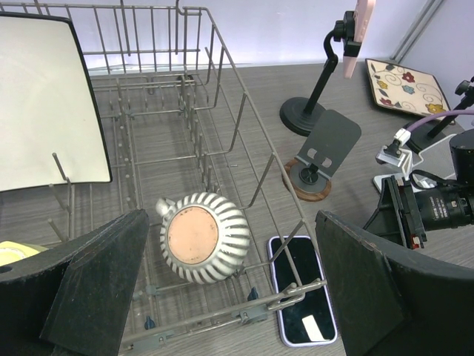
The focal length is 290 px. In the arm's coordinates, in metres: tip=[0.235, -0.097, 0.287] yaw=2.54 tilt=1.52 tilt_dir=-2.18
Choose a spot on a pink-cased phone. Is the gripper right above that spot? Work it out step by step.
Pink-cased phone: at (364, 10)
Spot straight below the gripper: (197, 320)
Offset right in the picture ~ 0.193 m
Offset up in the picture ~ 0.357 m
Picture right, in the arm's axes = (cos(yaw), sin(yaw)) = (cos(2.54), sin(2.54)) = (-0.824, 0.566)
Picture up, in the arm's axes = (-sin(yaw), cos(yaw)) = (-0.566, -0.824)
Move = offset right * picture right + offset up * picture up = 0.193 * (-0.824, 0.566) + 0.357 * (-0.566, -0.824) = (-0.361, -0.185) m
New position = tip + move = (0.235, -0.097) + (-0.361, -0.185) = (-0.126, -0.282) m
Length of the move = sqrt((-0.361)**2 + (-0.185)**2) = 0.406 m
Lined up (within 0.02 m)? 0.406 >= 0.02, so no
